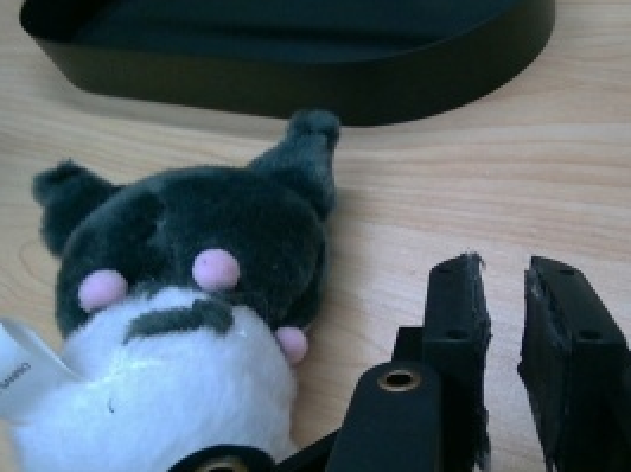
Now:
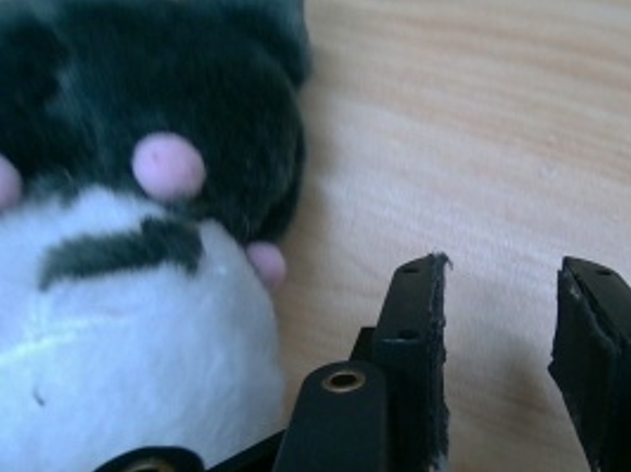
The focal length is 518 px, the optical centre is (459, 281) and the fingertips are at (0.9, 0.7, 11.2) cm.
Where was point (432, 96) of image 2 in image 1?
[436, 212]
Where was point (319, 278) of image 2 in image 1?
[341, 358]
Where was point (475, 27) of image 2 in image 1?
[471, 158]
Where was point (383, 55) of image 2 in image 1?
[399, 189]
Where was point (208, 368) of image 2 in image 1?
[221, 395]
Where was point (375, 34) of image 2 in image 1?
[394, 175]
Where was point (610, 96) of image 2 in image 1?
[584, 191]
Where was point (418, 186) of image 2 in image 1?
[423, 281]
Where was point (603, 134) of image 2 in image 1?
[578, 221]
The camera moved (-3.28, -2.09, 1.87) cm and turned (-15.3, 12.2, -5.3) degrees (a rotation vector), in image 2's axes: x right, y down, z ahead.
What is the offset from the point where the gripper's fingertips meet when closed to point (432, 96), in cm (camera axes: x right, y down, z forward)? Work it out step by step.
Same point in image 1: (436, 212)
Lens distortion: small
Without the rotation = (436, 212) rotated by (15.3, -12.2, 5.3) degrees = (330, 49)
Disparity in x = 330 - 432 = -102 px
Pixels from centre = 330 - 459 = -129 px
Depth = (focal length × move right - pixels from centre × move ahead) / disparity = (518 × (-3.28) - (-129) × 1.87) / (-102) = (-1699.04 - (-241.23)) / (-102) = -1457.81 / (-102) = 14.3 cm
Right of the camera = (x - centre x) × depth / focal length = (432 - 459) × 14.3 / 518 = -0.7 cm
Down from the camera = (y - centre y) × depth / focal length = (96 - 281) × 14.3 / 518 = -5.1 cm
Offset = (right, down, depth) - fingertips = (-0.7, -5.1, 14.3) - (0.9, 0.7, 11.2) = (-1.6, -5.8, 3.1) cm
If I closed now, would that point be between the fingertips? no
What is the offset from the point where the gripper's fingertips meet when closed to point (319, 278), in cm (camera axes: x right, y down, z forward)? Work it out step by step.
Same point in image 1: (341, 358)
Lens distortion: small
Without the rotation = (341, 358) rotated by (15.3, -12.2, 5.3) degrees = (216, 201)
Disparity in x = 216 - 319 = -103 px
Pixels from centre = 216 - 459 = -243 px
Depth = (focal length × move right - pixels from centre × move ahead) / disparity = (518 × (-3.28) - (-243) × 1.87) / (-103) = (-1699.04 - (-454.41)) / (-103) = -1244.63 / (-103) = 12.1 cm
Right of the camera = (x - centre x) × depth / focal length = (319 - 459) × 12.1 / 518 = -3.3 cm
Down from the camera = (y - centre y) × depth / focal length = (278 - 281) × 12.1 / 518 = -0.1 cm
Offset = (right, down, depth) - fingertips = (-3.3, -0.1, 12.1) - (0.9, 0.7, 11.2) = (-4.2, -0.8, 0.9) cm
If I closed now, would that point be between the fingertips? maybe
